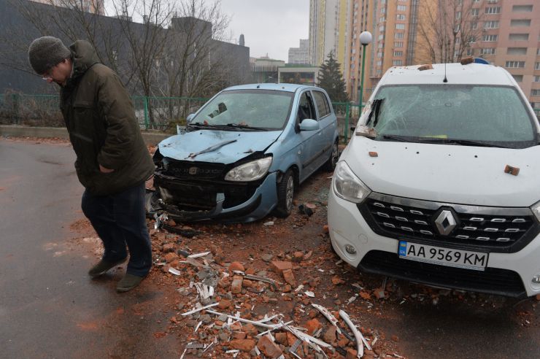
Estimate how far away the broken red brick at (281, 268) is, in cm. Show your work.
Edges: (270, 266), (292, 266)
Real size ≈ 20.8 cm
Apparent size = 292 − 270 = 22 px
Focal length ≈ 380 px
Distance from the camera = focal length × real size ÷ apparent size = 380 × 20.8 ÷ 22 = 359.3 cm
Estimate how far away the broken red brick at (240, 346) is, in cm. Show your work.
Edges: (229, 345), (255, 345)
Real size ≈ 16.8 cm
Apparent size = 255 − 229 = 26 px
Distance from the camera = focal length × real size ÷ apparent size = 380 × 16.8 ÷ 26 = 245.5 cm
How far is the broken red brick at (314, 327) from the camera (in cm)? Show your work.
Edges: (318, 320), (307, 332)
Real size ≈ 11.8 cm
Apparent size = √((318 − 307)² + (332 − 320)²) = 16 px
Distance from the camera = focal length × real size ÷ apparent size = 380 × 11.8 ÷ 16 = 280.2 cm
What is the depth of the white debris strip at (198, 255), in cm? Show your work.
Edges: (187, 257), (210, 253)
Real size ≈ 23.2 cm
Apparent size = √((210 − 187)² + (257 − 253)²) = 23 px
Distance from the camera = focal length × real size ÷ apparent size = 380 × 23.2 ÷ 23 = 383.3 cm
